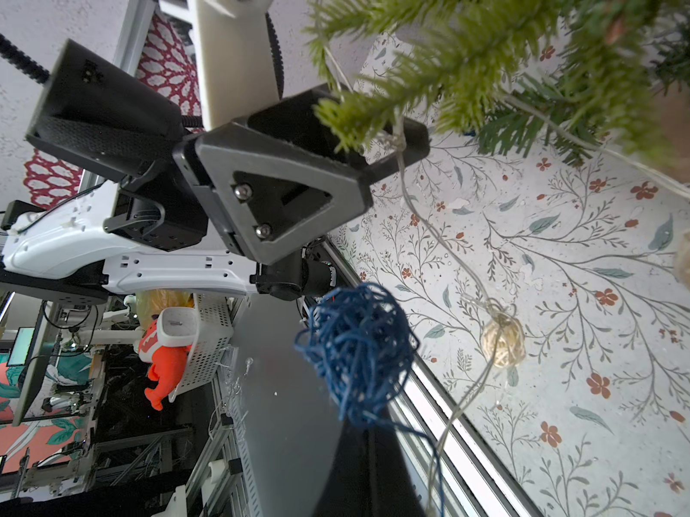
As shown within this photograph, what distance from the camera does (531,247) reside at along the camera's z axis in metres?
0.307

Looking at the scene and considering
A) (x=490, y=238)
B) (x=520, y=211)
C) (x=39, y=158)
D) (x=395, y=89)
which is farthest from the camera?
(x=39, y=158)

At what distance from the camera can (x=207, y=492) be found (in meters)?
0.762

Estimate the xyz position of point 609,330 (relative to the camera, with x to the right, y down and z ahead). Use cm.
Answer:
(24.1, 6.2, 24.5)

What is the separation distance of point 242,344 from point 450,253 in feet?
2.143

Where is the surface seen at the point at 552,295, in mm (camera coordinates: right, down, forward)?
(216, 36, 284)

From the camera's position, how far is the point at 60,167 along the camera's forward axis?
56.1 centimetres

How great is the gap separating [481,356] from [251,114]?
0.327m

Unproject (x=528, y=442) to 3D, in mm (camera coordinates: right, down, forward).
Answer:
(185, 172, 278)

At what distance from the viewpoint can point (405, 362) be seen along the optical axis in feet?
0.308

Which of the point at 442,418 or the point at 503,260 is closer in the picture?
the point at 503,260

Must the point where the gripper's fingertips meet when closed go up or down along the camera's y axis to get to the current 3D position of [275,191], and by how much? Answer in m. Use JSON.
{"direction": "up", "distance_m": 0.077}

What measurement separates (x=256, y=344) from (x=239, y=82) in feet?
2.318

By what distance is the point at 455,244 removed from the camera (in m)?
0.379

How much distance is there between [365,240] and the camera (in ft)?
1.703

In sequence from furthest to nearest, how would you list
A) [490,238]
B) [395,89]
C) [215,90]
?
[490,238] → [215,90] → [395,89]

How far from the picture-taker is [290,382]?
0.610 m

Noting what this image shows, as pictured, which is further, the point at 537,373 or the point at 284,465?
the point at 284,465

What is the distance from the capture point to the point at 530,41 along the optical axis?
0.080m

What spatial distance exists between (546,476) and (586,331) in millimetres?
134

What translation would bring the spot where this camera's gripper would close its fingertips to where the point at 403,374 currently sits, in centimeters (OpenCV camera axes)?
(1.2, -1.2, 0.3)

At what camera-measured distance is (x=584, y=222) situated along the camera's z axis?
0.896ft

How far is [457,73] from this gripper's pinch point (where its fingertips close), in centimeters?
10.3

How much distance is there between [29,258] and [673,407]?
1.907 feet

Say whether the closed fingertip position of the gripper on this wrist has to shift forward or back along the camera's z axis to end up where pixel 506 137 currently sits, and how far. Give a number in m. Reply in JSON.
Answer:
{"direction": "forward", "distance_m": 0.082}

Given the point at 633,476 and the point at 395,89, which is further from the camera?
the point at 633,476

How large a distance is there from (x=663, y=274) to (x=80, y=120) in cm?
41.6
